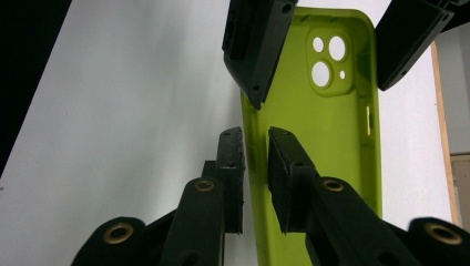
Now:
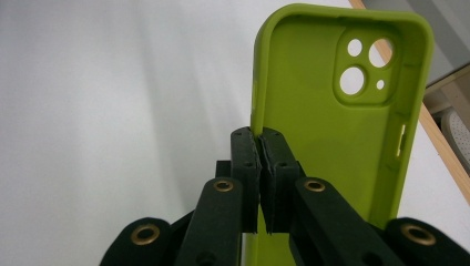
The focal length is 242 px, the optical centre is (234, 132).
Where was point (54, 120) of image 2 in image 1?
[188, 99]
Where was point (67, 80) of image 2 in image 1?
[204, 63]
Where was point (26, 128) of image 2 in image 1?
[166, 99]
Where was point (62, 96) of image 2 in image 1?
[198, 78]
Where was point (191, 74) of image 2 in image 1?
hidden
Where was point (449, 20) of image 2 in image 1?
out of view
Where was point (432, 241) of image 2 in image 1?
on the gripper
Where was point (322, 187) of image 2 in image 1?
on the gripper
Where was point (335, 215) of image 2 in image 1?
on the gripper
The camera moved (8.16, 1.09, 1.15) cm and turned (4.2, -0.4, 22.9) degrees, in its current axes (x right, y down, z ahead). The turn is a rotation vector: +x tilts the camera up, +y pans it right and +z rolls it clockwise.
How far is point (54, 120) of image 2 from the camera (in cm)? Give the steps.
In image 1: (188, 99)
Lens distortion: small
With the camera's turn undone = (188, 99) rotated by (-4.2, 0.4, -22.9) degrees = (184, 136)
Disparity in x = 184 - 54 = 130 px
Pixels from centre = 184 - 234 = -50 px
Depth = (focal length * move right - pixels from centre * move ahead) / disparity = (242 * 8.16 - (-50) * 1.15) / 130 = (1974.72 - (-57.5)) / 130 = 2032.22 / 130 = 15.6 cm
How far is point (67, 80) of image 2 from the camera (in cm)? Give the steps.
In image 1: (204, 63)
Lens distortion: small
With the camera's turn undone = (204, 63) rotated by (-4.2, 0.4, -22.9) degrees = (186, 98)
Disparity in x = 186 - 67 = 119 px
Pixels from centre = 186 - 234 = -48 px
Depth = (focal length * move right - pixels from centre * move ahead) / disparity = (242 * 8.16 - (-48) * 1.15) / 119 = (1974.72 - (-55.2)) / 119 = 2029.92 / 119 = 17.1 cm
